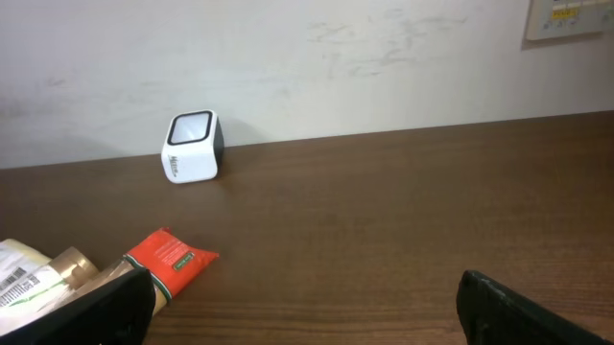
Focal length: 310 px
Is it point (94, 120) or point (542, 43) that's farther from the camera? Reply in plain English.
Point (94, 120) lies farther out.
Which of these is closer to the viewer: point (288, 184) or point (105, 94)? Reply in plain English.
Point (288, 184), I think.
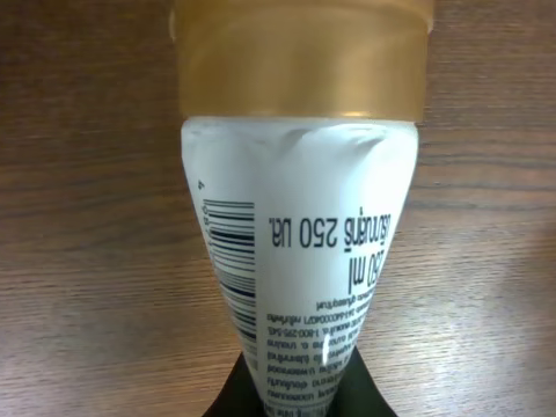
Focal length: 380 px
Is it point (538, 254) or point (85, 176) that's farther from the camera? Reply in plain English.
Point (538, 254) lies farther out.
